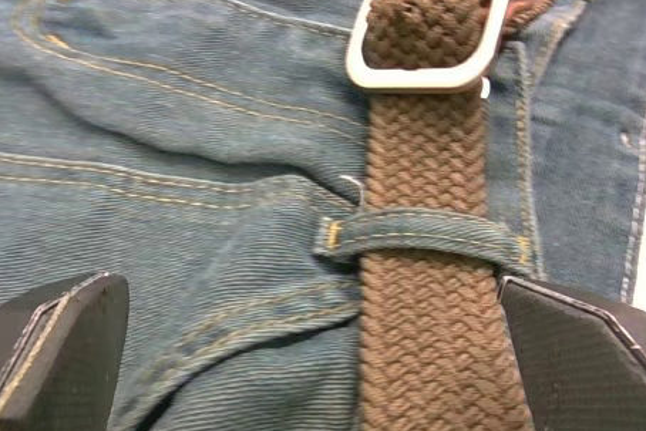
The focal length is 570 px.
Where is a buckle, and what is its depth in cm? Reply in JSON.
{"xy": [451, 78], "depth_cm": 15.4}
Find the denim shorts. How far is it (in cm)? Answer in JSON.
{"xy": [40, 117], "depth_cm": 18.1}
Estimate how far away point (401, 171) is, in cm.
15.2
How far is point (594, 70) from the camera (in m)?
0.19
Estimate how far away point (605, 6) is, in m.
0.20
